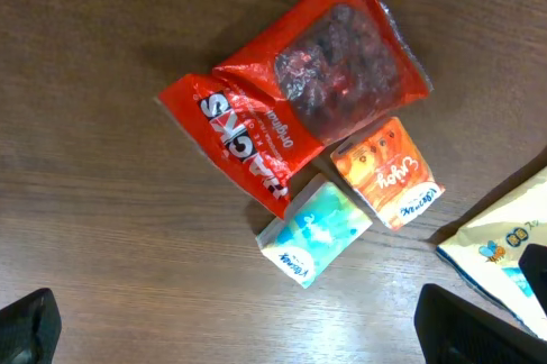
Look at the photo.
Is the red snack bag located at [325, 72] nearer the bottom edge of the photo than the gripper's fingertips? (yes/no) No.
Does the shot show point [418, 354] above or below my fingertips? Below.
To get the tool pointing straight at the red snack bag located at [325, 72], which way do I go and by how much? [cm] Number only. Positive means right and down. [5.5, -3.0]
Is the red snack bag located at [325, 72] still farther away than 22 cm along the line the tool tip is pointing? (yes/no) No.
